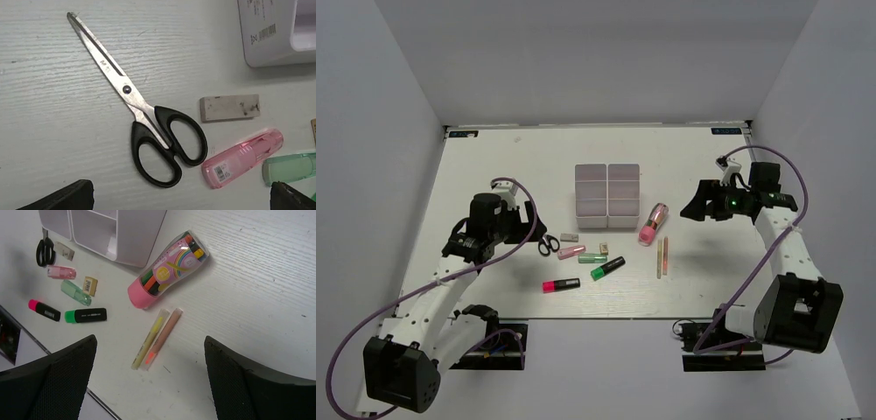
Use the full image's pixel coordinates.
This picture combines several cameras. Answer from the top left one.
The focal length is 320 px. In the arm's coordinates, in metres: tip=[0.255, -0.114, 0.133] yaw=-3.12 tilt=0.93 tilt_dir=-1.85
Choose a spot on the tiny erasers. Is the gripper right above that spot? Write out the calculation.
Tiny erasers: pixel (229, 108)
Spot straight below the gripper: (130, 171)
Error right in the image ~ 0.083 m
Error up in the image ~ 0.054 m
Image right, in the arm's axes = (cos(yaw), sin(yaw)) = (cos(-3.12), sin(-3.12)) = (-1.000, -0.022)
Image up, in the arm's axes = (-sin(yaw), cos(yaw)) = (0.022, -1.000)
Move = error right * image right + error up * image up = 0.083 * (-1.000, -0.022) + 0.054 * (0.022, -1.000) = (-0.082, -0.056) m
Goal = tip + move = (0.255, -0.114) + (-0.082, -0.056) = (0.173, -0.170) m
Distance to move = sqrt((-0.082)**2 + (-0.056)**2) = 0.099 m
Lined up (within 0.02 m)? 0.099 >= 0.02, so no
